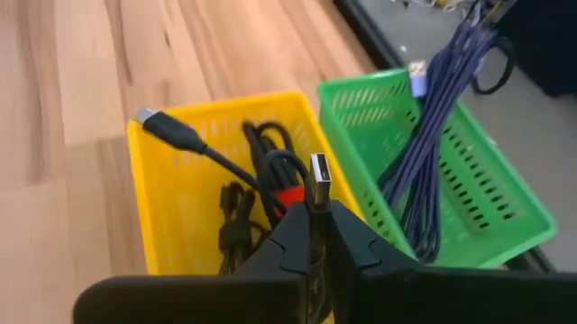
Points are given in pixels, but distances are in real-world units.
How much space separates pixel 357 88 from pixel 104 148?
0.197m

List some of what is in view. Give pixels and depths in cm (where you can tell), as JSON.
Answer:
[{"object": "silver plug", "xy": [319, 180], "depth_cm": 8.9}, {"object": "black USB cable", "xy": [261, 162]}, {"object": "yellow basket", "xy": [171, 207], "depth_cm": 19.7}]

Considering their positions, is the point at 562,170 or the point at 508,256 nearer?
the point at 508,256

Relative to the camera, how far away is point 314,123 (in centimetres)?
19.1

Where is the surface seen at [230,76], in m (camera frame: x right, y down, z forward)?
(-0.052, -0.082, 0.274)

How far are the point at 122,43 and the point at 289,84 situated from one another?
0.159 meters

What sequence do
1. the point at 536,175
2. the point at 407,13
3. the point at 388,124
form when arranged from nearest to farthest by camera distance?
1. the point at 388,124
2. the point at 536,175
3. the point at 407,13

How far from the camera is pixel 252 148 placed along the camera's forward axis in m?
0.186

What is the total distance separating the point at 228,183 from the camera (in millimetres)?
216

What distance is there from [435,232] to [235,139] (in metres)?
0.158

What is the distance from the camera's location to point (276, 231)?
78mm

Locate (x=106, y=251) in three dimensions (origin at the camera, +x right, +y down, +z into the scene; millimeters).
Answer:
(-114, 56, 185)

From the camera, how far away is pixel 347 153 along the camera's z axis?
0.626ft

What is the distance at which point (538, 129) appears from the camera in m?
1.600

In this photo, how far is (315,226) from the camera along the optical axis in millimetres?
94

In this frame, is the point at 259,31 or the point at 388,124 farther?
the point at 259,31

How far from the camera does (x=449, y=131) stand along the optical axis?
0.239 metres

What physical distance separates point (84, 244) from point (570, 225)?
1861 millimetres
